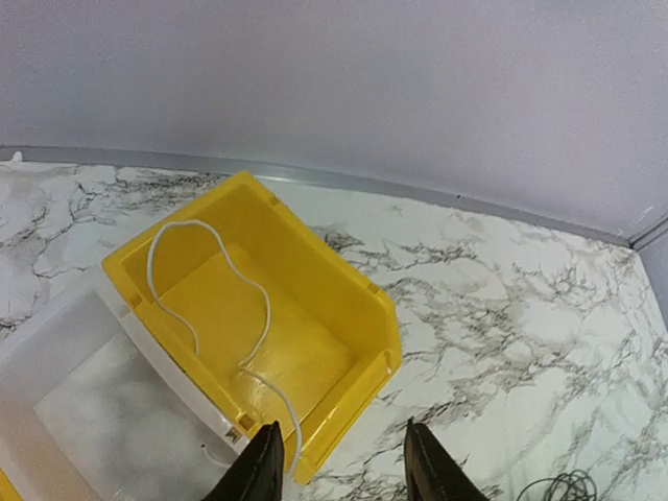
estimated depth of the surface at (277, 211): 23.2 centimetres
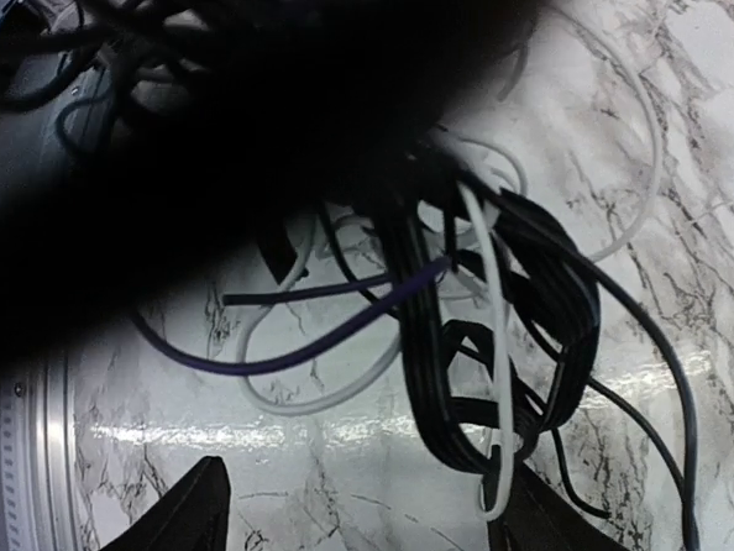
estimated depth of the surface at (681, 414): 10.4 centimetres
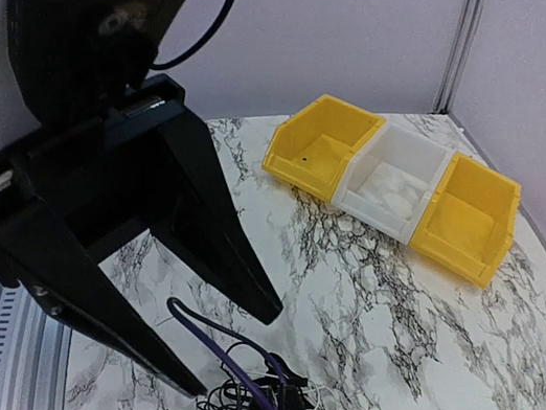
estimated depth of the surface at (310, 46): 67.4 centimetres
